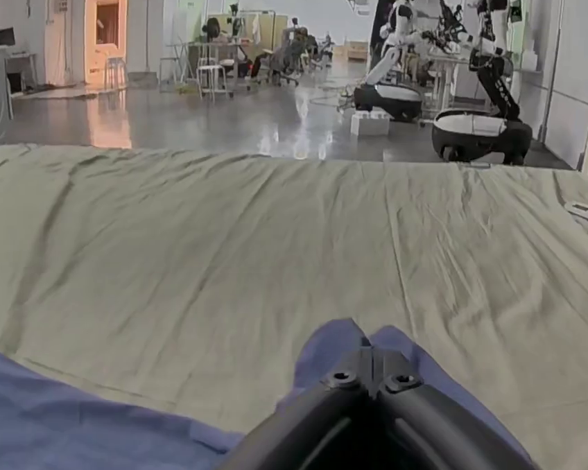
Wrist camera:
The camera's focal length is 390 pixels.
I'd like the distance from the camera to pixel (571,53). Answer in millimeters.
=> 2274 mm
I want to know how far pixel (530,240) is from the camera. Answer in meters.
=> 0.580 m
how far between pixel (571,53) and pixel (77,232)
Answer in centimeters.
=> 328.4 cm
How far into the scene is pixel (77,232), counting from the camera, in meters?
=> 0.616 m
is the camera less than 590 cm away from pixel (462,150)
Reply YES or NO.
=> YES
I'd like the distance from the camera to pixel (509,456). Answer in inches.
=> 2.3 in
